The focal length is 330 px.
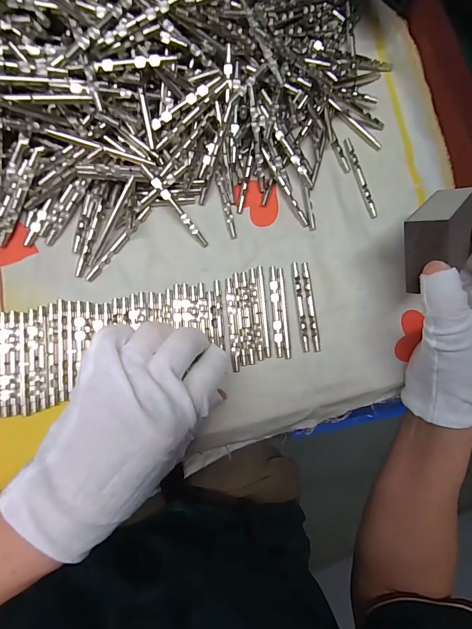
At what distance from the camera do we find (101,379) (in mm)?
173

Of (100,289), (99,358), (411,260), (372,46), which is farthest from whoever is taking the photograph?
(372,46)

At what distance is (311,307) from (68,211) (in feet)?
0.618

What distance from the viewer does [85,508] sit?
168mm

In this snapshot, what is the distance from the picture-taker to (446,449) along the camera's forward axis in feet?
0.775

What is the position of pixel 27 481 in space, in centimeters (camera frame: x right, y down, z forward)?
(-10.6, 8.5, 17.0)

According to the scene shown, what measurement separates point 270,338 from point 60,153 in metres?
0.194

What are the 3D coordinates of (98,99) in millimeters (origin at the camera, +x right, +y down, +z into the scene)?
(-87, -136, 211)

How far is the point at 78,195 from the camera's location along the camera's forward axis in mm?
232

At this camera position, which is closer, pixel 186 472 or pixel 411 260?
pixel 411 260

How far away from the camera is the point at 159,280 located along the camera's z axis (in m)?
0.242

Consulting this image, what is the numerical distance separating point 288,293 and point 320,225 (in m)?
0.062

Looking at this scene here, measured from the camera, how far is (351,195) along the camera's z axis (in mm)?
270

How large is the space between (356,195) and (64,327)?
0.803 feet

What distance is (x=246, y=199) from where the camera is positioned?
259mm

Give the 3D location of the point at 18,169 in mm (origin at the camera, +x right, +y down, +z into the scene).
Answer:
(-146, -97, 225)

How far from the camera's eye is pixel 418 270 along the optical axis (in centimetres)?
21.0

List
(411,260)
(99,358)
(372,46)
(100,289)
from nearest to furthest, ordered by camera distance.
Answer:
(99,358)
(411,260)
(100,289)
(372,46)

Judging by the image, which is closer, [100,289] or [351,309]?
[100,289]

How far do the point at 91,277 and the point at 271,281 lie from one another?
13.1 cm

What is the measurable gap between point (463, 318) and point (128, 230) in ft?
0.749

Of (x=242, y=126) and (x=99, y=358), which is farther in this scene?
(x=242, y=126)

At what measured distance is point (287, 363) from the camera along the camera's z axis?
0.817 feet
